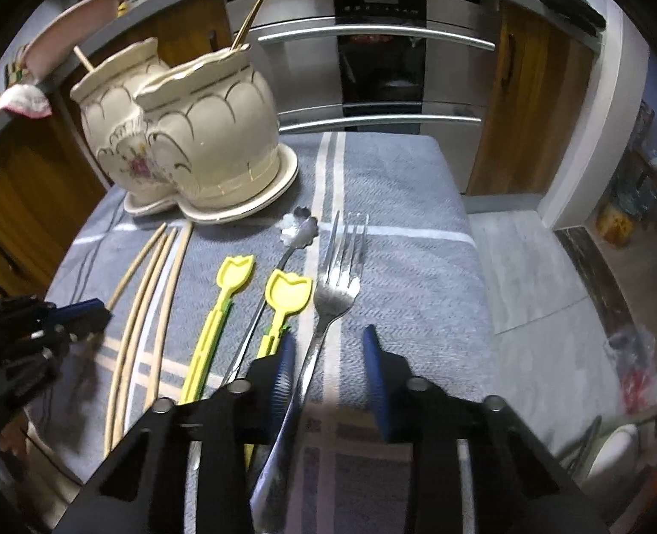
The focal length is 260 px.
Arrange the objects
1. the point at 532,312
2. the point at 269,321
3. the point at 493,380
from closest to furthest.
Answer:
the point at 493,380
the point at 269,321
the point at 532,312

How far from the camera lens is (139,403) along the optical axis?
11.4 cm

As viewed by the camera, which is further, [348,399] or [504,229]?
[504,229]

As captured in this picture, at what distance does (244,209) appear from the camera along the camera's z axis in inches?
6.41

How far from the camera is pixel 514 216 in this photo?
83.0 cm

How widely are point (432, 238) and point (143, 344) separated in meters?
0.20

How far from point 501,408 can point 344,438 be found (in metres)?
0.07

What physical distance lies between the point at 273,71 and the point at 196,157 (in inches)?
17.63

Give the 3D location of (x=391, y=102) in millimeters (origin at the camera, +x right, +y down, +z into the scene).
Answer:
(142, -376, 504)

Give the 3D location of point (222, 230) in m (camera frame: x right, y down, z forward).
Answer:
(-0.080, -0.028, 0.187)

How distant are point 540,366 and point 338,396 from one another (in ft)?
2.43

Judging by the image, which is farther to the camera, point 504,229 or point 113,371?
point 504,229

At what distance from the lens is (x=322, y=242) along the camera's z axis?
170 millimetres

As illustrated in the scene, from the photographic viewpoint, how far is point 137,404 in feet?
0.37

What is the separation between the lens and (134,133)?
0.409 feet

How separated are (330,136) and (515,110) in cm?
64.4

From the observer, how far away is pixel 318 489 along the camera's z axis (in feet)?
0.29

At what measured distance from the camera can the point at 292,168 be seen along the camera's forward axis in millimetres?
182

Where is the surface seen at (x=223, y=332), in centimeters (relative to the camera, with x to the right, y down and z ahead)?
(-6.0, 3.7, 14.0)

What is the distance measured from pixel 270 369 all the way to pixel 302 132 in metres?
0.54

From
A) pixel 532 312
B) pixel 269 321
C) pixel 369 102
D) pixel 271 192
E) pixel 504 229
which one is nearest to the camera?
pixel 269 321

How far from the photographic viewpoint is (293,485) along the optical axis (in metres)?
0.09

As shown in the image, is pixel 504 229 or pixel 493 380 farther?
pixel 504 229
